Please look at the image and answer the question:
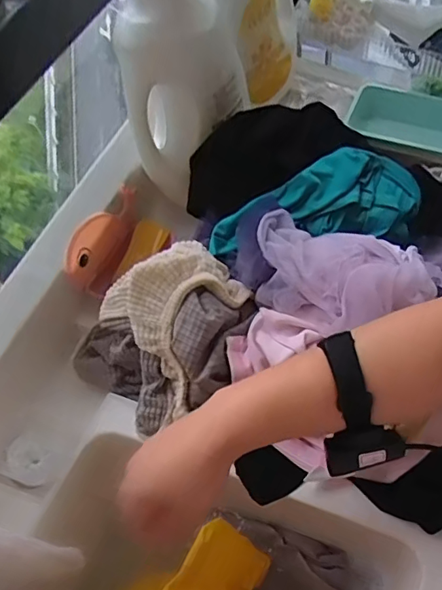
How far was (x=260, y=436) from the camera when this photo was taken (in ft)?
1.239

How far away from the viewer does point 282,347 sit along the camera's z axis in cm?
51.4

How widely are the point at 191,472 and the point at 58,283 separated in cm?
34.7

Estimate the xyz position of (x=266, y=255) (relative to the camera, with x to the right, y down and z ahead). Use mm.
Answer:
(55, -31, 556)

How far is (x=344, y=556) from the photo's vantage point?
54.5 cm

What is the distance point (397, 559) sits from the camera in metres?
0.525

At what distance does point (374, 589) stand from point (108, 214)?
584mm

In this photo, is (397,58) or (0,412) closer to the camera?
(0,412)

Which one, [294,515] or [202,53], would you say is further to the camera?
[202,53]

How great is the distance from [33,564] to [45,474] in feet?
0.519

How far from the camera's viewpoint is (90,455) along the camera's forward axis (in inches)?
24.22

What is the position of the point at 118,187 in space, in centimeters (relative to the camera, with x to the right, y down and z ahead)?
(-11.7, -11.5, 71.1)

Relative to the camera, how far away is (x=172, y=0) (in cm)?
61.3

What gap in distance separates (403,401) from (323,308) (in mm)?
173

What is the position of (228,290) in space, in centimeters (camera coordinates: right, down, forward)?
(1.3, 0.6, 55.6)

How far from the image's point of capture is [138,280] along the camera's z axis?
21.76 inches

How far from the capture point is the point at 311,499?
496 mm

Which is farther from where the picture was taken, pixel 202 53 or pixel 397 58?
pixel 397 58

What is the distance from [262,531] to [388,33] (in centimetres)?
76.8

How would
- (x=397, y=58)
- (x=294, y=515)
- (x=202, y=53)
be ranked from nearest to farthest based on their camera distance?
1. (x=294, y=515)
2. (x=202, y=53)
3. (x=397, y=58)

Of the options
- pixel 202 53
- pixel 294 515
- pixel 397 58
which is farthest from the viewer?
pixel 397 58

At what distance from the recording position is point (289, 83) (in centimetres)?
87.8

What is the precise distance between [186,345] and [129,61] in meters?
0.317
